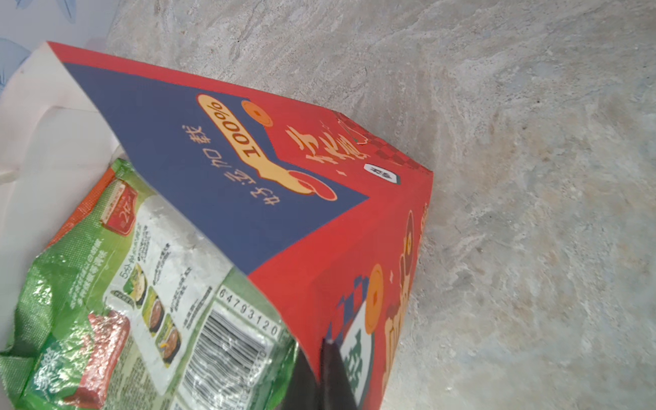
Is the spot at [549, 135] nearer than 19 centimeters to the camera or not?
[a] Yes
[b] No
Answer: b
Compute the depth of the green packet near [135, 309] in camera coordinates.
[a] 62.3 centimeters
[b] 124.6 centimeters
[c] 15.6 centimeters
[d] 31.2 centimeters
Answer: c
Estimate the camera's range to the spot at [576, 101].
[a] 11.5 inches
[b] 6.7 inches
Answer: a
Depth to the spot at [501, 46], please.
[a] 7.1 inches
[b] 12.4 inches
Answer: b
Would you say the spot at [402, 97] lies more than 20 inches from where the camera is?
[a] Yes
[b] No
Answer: b
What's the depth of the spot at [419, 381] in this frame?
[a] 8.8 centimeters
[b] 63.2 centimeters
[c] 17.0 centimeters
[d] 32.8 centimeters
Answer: d
